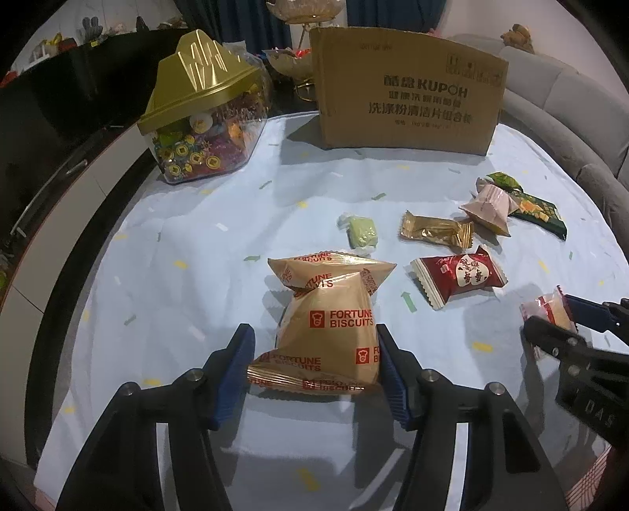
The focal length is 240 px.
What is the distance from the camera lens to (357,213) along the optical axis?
0.618ft

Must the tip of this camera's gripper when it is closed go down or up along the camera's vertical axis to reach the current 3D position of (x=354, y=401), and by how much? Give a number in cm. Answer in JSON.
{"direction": "down", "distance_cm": 3.3}

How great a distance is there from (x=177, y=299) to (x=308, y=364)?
115mm

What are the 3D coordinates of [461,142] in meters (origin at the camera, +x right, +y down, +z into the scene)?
(0.191, -0.160, 0.235)

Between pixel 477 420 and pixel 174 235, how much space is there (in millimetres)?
246

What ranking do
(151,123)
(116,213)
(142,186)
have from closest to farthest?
(151,123)
(116,213)
(142,186)

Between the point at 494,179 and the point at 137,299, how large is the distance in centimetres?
36.7

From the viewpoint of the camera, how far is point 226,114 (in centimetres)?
21.1

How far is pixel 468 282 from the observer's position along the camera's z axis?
0.412 ft

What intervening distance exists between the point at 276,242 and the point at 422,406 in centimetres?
14.5

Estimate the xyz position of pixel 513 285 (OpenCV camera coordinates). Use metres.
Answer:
(0.149, 0.014, 0.133)

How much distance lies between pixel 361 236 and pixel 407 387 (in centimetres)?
11.3

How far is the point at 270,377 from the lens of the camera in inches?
3.88

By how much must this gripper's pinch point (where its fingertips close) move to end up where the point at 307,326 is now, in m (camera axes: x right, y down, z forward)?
(-0.002, -0.011, -0.037)

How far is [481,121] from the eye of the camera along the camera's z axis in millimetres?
203

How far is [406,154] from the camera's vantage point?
24.6 centimetres

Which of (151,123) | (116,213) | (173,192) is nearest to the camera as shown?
(151,123)

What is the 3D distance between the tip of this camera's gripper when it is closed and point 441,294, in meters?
0.081

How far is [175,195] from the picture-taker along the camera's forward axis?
0.240 metres

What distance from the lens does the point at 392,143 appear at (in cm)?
25.1

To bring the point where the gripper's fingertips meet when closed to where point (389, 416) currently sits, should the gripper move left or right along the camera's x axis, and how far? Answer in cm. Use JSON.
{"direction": "right", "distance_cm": 3.9}

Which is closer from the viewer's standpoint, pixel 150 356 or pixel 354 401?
pixel 354 401

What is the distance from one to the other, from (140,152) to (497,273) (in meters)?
1.624

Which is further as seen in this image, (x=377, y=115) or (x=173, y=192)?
(x=173, y=192)

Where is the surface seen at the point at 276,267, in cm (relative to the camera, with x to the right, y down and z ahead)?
(-1.7, 0.0, 11.8)

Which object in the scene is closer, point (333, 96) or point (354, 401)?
point (354, 401)

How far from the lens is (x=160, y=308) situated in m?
0.152
